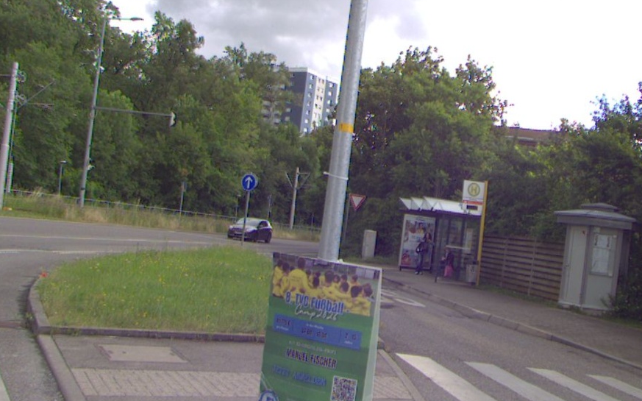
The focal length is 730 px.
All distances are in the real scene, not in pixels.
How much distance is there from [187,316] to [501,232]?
53.1 feet

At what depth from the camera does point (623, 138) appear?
1906cm

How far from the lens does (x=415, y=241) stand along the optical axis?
1125 inches

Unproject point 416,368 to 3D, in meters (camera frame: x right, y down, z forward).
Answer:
(1.19, 2.00, 8.79)

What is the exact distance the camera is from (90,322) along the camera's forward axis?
8468mm

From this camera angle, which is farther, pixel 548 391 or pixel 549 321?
pixel 549 321

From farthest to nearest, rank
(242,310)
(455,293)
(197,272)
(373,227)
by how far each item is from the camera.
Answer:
(373,227) > (455,293) > (197,272) > (242,310)

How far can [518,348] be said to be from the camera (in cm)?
1194

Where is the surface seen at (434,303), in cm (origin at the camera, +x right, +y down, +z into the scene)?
(298, 259, 1864)

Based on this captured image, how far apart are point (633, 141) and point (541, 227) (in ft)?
11.8

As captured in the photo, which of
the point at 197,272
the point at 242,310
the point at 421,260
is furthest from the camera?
the point at 421,260

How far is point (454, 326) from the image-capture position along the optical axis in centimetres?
1381

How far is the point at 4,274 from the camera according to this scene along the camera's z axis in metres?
12.7

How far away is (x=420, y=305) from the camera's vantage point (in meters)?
17.4

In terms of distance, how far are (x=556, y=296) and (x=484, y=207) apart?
442 centimetres

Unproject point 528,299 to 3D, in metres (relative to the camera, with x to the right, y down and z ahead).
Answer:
(6.15, 2.83, 20.88)

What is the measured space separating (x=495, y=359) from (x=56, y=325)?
605 cm

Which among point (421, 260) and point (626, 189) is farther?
point (421, 260)

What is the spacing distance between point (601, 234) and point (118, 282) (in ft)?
39.4

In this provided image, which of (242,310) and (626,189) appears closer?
(242,310)

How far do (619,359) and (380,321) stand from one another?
31.9ft

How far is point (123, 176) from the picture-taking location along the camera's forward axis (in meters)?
75.7

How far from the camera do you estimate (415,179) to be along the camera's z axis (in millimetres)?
34454
